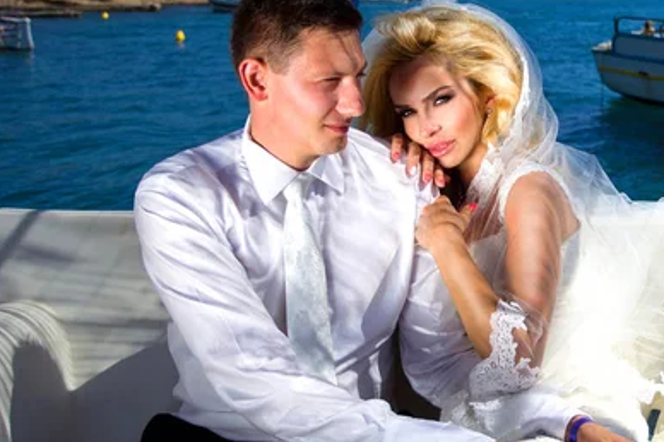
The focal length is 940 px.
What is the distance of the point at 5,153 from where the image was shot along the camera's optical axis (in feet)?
58.3

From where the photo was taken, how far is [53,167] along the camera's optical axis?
54.5 ft

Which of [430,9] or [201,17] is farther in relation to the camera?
[201,17]

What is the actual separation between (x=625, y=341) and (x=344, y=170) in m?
0.82

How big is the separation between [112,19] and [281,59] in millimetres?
54468

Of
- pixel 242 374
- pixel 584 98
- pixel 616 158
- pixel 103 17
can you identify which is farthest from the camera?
pixel 103 17

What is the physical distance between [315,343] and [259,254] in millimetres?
220

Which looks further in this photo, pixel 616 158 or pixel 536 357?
pixel 616 158

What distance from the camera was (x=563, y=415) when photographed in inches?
72.6

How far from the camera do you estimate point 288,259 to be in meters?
1.96

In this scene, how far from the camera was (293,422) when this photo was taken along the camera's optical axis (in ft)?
5.78

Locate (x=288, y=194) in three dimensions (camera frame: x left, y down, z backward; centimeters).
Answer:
(9, -6, -199)

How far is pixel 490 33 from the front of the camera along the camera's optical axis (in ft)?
7.70

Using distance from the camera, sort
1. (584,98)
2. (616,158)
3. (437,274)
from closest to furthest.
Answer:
(437,274), (616,158), (584,98)

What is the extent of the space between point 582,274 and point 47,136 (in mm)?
18283

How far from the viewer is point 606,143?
1723 centimetres

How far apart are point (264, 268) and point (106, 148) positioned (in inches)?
663

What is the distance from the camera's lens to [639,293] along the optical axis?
7.60ft

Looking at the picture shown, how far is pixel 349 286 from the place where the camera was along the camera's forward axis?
207 cm

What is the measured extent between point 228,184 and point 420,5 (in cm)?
77

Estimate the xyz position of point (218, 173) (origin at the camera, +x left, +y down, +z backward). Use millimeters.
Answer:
(240, -99, -2022)

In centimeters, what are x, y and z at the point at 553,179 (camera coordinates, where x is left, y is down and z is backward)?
(-53, -10, -222)
